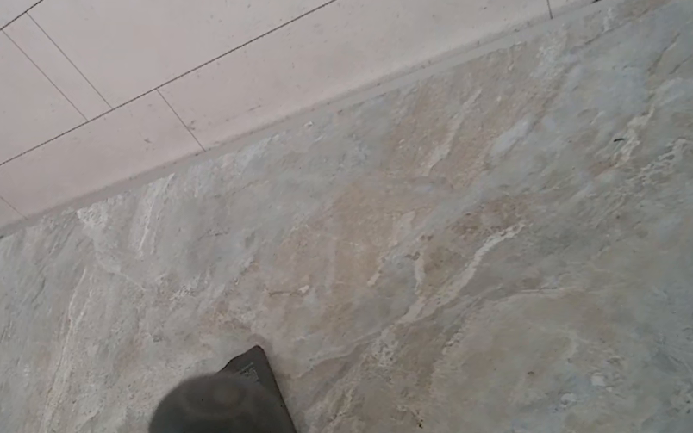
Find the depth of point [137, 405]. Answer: 17 inches
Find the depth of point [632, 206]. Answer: 15 inches
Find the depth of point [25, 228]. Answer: 27 inches
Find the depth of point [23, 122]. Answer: 24 inches
